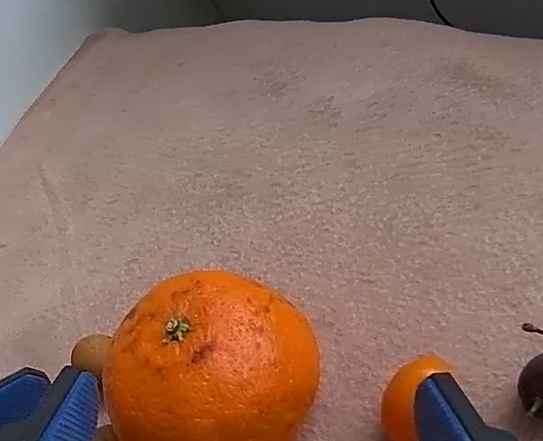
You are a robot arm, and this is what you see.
### The point at (268, 276) vs the point at (482, 289): how much deeper into the scene is the first?
(A) 10 mm
(B) 21 mm
(C) 82 mm
(D) 41 mm
(D) 41 mm

### How far back from the lens is the point at (200, 347)?
(A) 143 mm
(B) 71 mm
(A) 143 mm

### From the viewpoint of this shot, is the point at (101, 256) under 630 mm away?
(A) No
(B) Yes
(B) Yes

### Please report how much more distance separates the camera from the point at (247, 52) than from the point at (273, 166).
(A) 90 mm
(B) 61 mm
(B) 61 mm

### How far does the point at (521, 317) lie from the point of view of this shot?
(A) 329 mm
(B) 75 mm
(C) 690 mm
(D) 157 mm
(D) 157 mm

### How far does the point at (200, 347) sit from the point at (247, 52)?
(A) 688 mm
(B) 382 mm
(C) 118 mm
(D) 212 mm
(D) 212 mm

